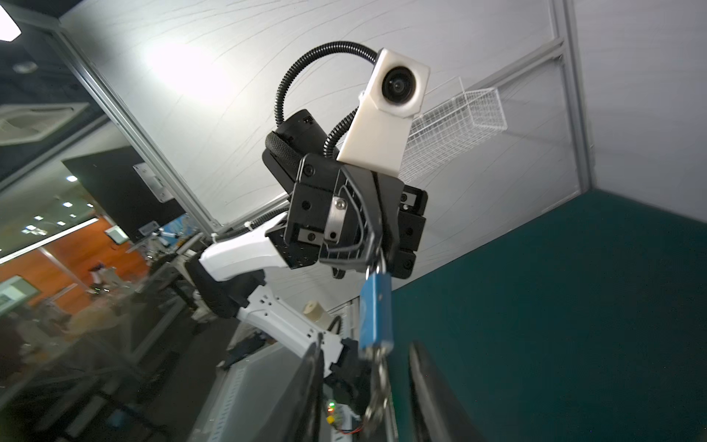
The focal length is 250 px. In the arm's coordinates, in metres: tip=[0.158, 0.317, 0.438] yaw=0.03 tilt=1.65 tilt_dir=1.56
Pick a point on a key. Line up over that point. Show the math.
Key: at (376, 385)
Going straight down, the gripper lands: below the picture
Offset right in the picture ≈ 0.004 m
Offset up in the picture ≈ -0.011 m (measured parallel to the ground, though from here the point appears above the landing spot)
Picture right, in the arm's axes = (cos(yaw), sin(yaw)) = (cos(0.03), sin(0.03)) = (1.000, 0.030)
Picture up, in the arm's axes = (-sin(yaw), cos(yaw)) = (-0.030, 1.000)
Move = offset right × picture right + offset up × picture up = 0.004 × (1.000, 0.030) + (-0.011) × (-0.030, 1.000) = (0.004, -0.011) m
Goal = tip + move = (0.158, 0.317) + (0.004, -0.011) = (0.162, 0.306) m
Distance to move = √(0.004² + (-0.011)²) = 0.012 m
Lined up to begin with (within 0.02 m)? 0.012 < 0.02, so yes
